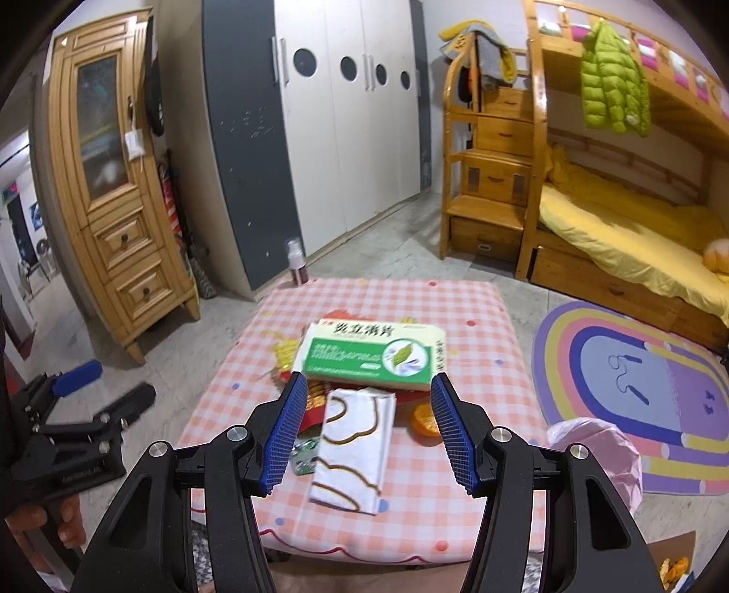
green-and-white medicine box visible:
Yes.
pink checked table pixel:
(469, 319)
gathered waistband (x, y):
Not found.
